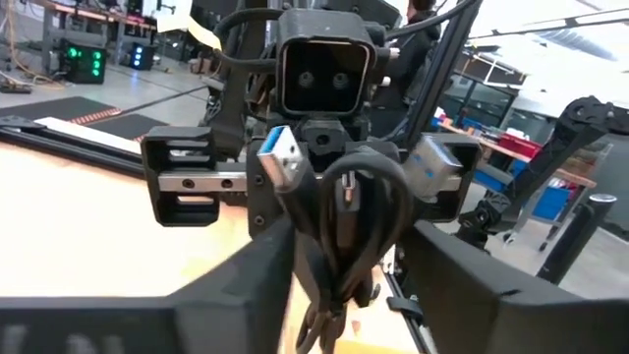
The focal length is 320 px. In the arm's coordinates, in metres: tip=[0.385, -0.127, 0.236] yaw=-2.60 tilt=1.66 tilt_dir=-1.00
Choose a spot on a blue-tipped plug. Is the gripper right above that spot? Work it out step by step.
Blue-tipped plug: at (286, 158)
Going straight down, the gripper lands at: (336, 260)
Error right in the image ≈ -0.027 m
Error up in the image ≈ -0.012 m, after correcting for the viewing angle (in raw pixels, the point is above the landing spot)
Image right, in the arm's axes = (cos(yaw), sin(yaw)) = (cos(-2.60), sin(-2.60)) = (-0.857, -0.516)
Image up, in the arm's axes = (-sin(yaw), cos(yaw)) = (0.516, -0.857)
Move = error right × image right + error up × image up = -0.027 × (-0.857, -0.516) + (-0.012) × (0.516, -0.857) = (0.017, 0.024) m
Goal = tip + move = (0.385, -0.127) + (0.017, 0.024) = (0.402, -0.103) m
Length of the move = √(0.017² + 0.024²) = 0.029 m
Lined up (within 0.02 m)? 0.029 ≥ 0.02, so no
